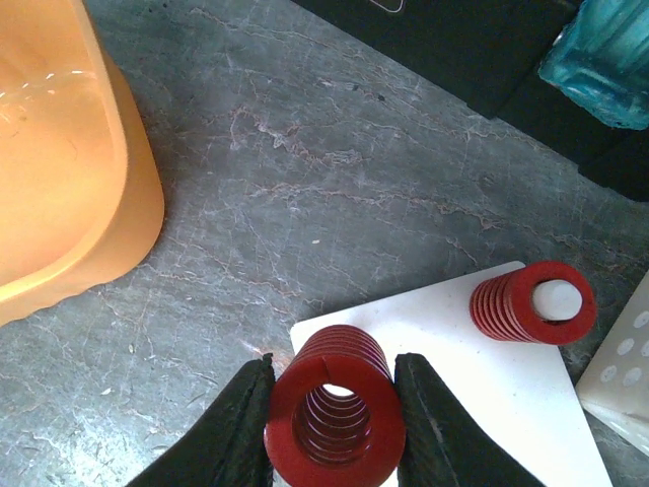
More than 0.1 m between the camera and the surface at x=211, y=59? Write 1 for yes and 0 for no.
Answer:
1
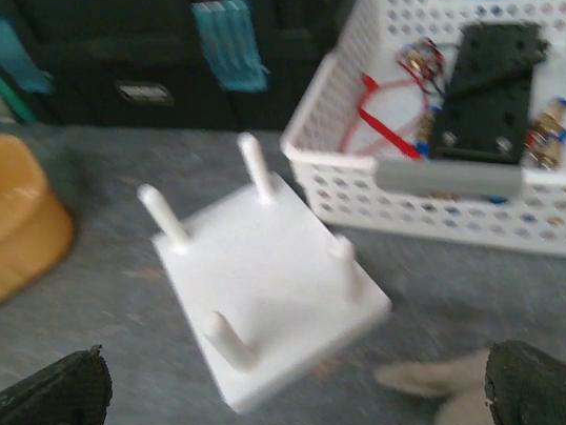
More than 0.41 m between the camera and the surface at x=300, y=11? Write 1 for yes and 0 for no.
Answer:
0
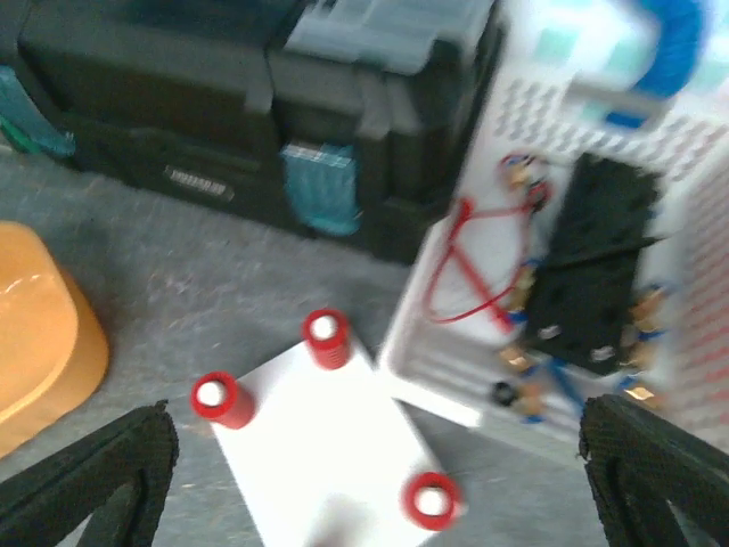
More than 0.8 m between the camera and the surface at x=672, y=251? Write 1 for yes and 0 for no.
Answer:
0
